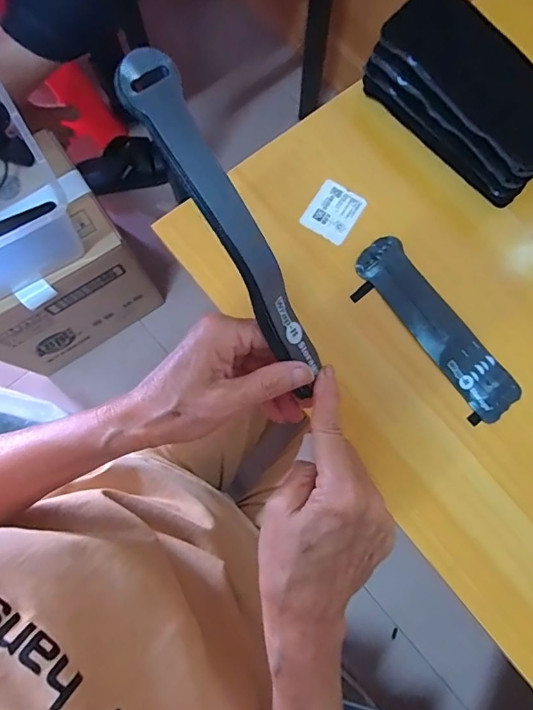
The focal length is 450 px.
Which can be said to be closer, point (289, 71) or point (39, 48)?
point (39, 48)

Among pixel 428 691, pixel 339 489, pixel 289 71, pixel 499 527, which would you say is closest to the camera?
pixel 339 489

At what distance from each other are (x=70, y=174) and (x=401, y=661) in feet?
3.29

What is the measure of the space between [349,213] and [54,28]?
551 millimetres

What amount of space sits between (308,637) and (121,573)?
11.6cm

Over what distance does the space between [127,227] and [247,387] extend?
92.7 cm

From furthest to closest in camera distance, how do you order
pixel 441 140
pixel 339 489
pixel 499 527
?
pixel 441 140
pixel 499 527
pixel 339 489

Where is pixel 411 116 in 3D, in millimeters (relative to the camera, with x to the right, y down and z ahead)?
(151, -248, 461)

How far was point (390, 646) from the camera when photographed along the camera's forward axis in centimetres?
82.2

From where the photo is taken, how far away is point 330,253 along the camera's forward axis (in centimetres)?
44.7

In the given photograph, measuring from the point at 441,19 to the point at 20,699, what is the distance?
56.8cm

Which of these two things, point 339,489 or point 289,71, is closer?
point 339,489

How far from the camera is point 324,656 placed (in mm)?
245

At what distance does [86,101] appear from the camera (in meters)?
0.98

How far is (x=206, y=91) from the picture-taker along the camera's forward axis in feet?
3.51

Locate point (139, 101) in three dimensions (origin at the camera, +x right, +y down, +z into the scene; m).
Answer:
(-0.058, -0.117, 0.211)

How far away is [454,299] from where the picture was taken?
43.9cm

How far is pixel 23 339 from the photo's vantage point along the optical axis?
76.6cm

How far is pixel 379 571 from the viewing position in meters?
0.84

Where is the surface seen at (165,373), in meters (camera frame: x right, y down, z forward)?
(-0.057, 0.011, 0.262)

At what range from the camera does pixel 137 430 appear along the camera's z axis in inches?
10.13

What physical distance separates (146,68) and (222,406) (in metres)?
0.17
